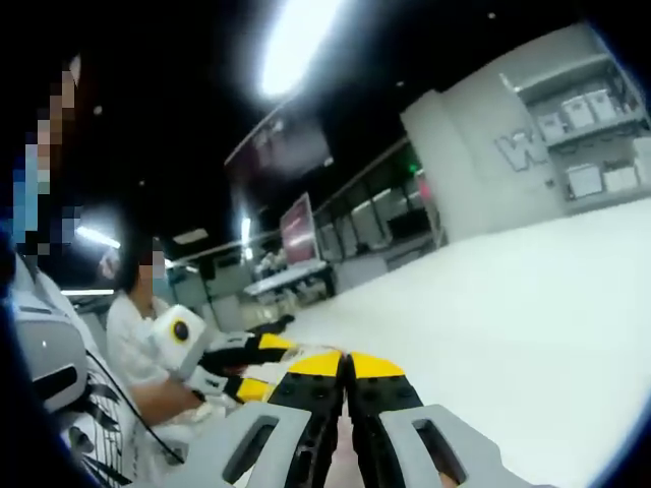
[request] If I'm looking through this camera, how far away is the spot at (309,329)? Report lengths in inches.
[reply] Approximately 19.3 in
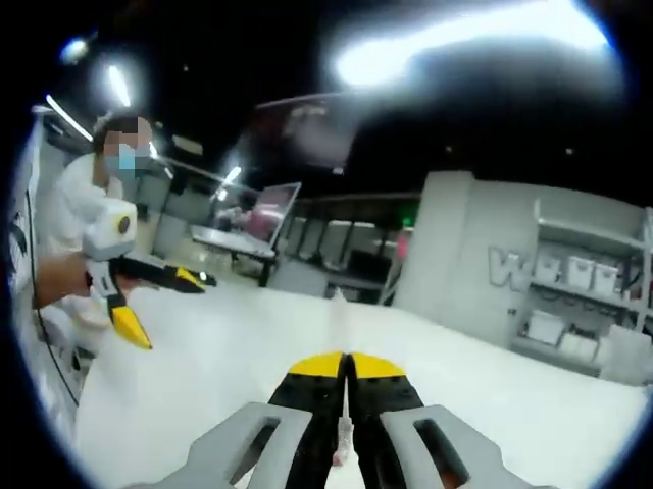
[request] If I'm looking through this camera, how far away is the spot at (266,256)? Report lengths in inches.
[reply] Approximately 26.2 in
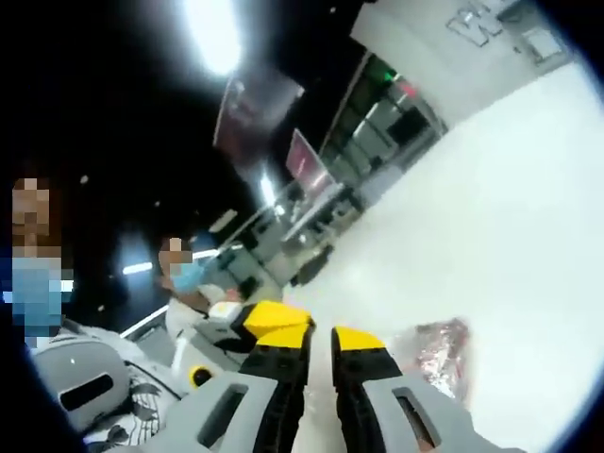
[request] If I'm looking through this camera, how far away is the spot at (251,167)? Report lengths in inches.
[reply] Approximately 34.9 in
